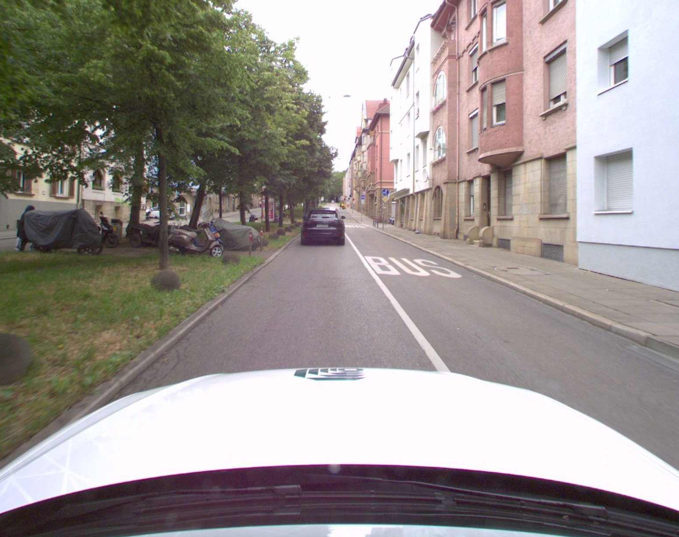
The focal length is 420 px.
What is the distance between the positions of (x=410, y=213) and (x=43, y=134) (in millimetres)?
27911

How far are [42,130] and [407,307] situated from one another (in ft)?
26.8

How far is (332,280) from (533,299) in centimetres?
396

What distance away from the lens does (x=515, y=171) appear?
16117mm

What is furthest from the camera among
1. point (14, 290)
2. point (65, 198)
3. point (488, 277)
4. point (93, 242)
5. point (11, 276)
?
point (65, 198)

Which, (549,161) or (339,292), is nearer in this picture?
(339,292)

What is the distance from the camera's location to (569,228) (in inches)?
503

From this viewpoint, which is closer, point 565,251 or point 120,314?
point 120,314

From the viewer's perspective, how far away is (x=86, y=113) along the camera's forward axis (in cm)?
939

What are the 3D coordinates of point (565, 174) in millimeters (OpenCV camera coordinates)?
(7063, -2943, 13193)

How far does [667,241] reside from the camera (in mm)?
8674

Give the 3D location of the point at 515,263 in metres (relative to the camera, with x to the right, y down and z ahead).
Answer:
(5.12, -0.18, 12.59)

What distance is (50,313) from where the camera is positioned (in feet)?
17.3

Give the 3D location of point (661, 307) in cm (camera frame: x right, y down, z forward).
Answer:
(522, 58, 722)

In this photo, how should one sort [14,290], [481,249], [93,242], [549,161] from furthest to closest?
[481,249], [549,161], [93,242], [14,290]

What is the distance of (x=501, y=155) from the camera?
16263 mm

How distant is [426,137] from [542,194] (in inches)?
564

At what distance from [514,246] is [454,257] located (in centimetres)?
337

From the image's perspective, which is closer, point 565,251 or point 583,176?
point 583,176

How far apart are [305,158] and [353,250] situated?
11.2 meters

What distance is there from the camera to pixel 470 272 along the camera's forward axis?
11.8 m

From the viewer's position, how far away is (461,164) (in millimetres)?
22647

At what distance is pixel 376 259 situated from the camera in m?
13.7
